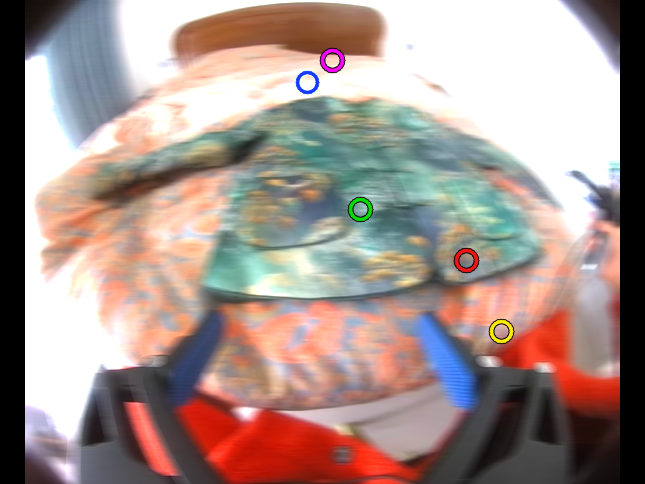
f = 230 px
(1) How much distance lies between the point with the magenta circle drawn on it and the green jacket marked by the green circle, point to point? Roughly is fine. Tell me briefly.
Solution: roughly 1.48 m
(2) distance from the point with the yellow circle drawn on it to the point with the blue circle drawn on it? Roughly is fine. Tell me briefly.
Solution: Just about 1.06 m.
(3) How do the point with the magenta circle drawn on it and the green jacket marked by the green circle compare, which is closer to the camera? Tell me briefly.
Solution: The green jacket marked by the green circle.
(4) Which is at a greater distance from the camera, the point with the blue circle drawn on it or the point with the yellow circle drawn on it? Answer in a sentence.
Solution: The point with the blue circle drawn on it, it's more distant.
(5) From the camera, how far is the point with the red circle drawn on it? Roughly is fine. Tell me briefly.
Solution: Maybe 0.27 m.
